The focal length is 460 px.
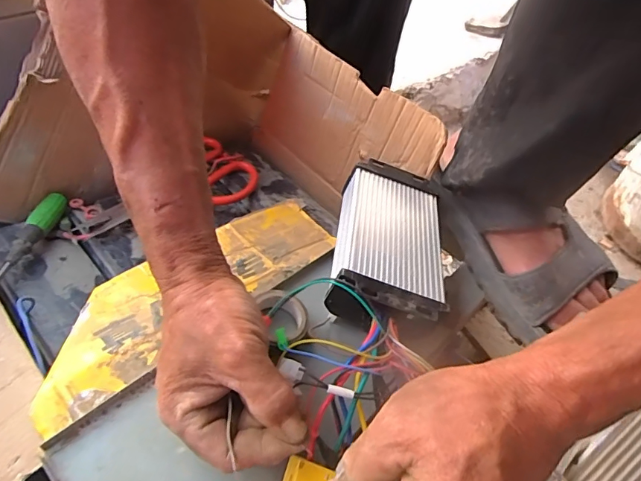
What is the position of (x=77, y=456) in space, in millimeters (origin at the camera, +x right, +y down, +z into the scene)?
(-155, 138, 283)

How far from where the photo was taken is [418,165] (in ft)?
1.540

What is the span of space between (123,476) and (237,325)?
0.421 ft

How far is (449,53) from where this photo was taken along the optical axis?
129.6 centimetres

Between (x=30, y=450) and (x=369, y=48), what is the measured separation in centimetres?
57.4

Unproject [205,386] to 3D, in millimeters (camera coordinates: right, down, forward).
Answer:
(-66, 84, 258)

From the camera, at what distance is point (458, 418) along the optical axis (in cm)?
20.9

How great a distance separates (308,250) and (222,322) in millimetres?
212

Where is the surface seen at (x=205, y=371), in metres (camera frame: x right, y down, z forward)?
(-0.065, 0.074, 0.255)

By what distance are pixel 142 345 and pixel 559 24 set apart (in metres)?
0.348

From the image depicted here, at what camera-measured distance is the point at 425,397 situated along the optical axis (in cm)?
22.0

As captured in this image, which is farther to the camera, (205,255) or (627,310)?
(205,255)

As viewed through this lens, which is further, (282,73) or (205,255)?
(282,73)

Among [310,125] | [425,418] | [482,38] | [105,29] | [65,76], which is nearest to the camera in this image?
[425,418]

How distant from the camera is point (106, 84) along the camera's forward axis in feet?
0.871

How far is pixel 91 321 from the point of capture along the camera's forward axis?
1.144ft

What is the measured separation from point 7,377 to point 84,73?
0.720ft

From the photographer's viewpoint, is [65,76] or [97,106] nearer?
[97,106]

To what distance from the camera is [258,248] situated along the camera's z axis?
1.472 feet

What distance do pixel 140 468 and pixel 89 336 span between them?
0.355ft

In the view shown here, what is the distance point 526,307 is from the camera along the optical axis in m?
0.419

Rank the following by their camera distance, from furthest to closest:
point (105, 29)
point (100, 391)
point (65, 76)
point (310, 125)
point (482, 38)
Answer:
point (482, 38) > point (310, 125) > point (65, 76) > point (100, 391) > point (105, 29)

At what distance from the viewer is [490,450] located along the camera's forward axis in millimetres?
200
